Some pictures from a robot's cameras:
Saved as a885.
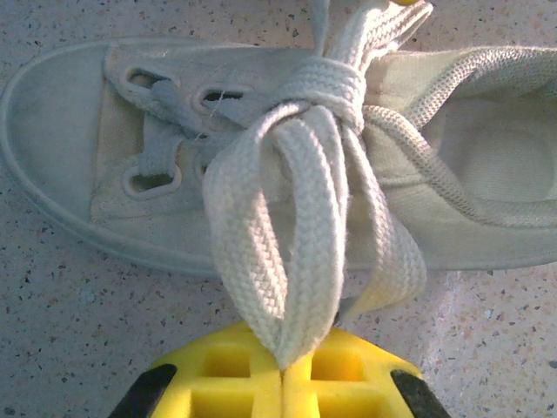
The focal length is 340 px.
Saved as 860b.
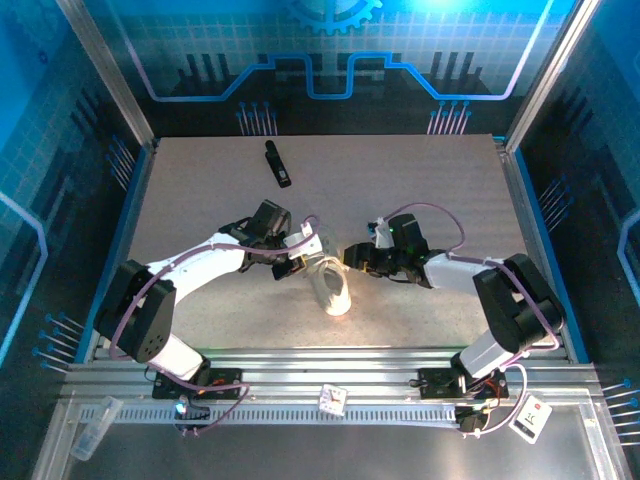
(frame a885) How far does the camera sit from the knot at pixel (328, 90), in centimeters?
7.5 centimeters
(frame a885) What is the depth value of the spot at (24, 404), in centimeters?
16.1 centimeters
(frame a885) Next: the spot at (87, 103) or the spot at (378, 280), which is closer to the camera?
The spot at (378, 280)
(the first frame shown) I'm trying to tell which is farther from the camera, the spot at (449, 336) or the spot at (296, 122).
The spot at (449, 336)
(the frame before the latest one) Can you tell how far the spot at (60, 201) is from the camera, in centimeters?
12.5 centimeters
